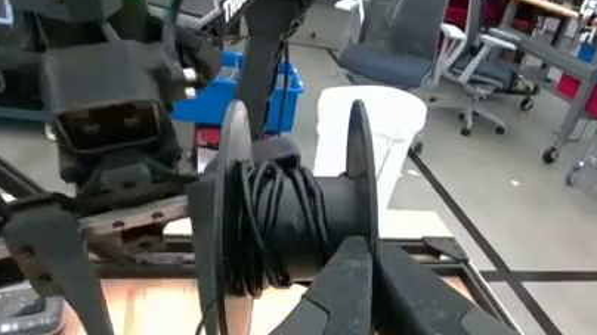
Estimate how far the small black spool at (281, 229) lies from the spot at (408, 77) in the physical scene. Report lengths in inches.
107.1
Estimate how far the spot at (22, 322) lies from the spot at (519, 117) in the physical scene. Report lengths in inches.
166.3
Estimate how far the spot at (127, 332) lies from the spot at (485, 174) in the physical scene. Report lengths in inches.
109.1
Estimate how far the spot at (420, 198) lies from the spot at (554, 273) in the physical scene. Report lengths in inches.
29.6
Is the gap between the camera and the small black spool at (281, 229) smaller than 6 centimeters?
no
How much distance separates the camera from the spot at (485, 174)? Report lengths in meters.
2.958
